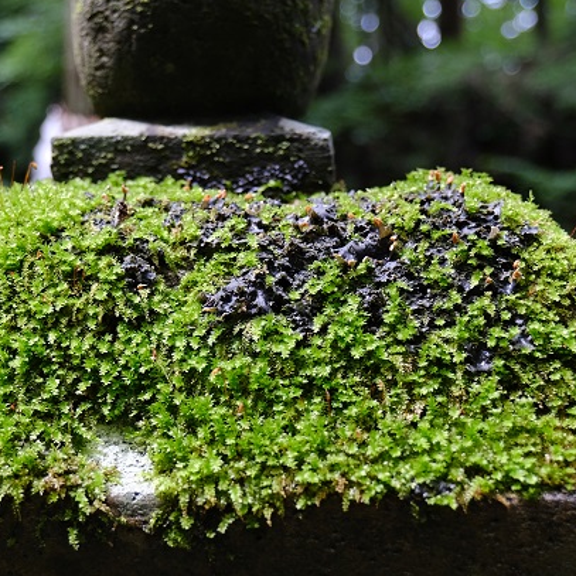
Tip to tip, the weathered stone block near (201, 154) measures about 15.0 cm.
The weathered stone block near (201, 154) sits 52.3 cm from the camera.
